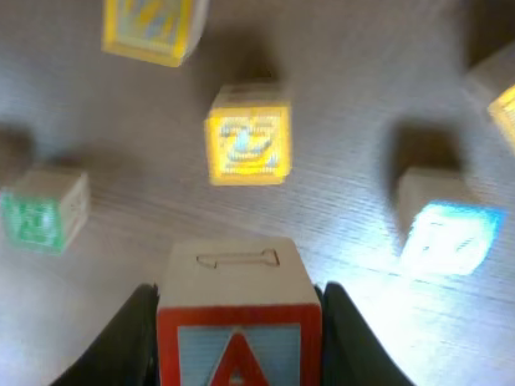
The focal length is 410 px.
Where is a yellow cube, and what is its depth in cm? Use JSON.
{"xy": [249, 137], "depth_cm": 15.7}
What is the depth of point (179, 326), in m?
0.073
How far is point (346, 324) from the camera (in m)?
0.070
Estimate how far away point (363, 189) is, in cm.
19.4
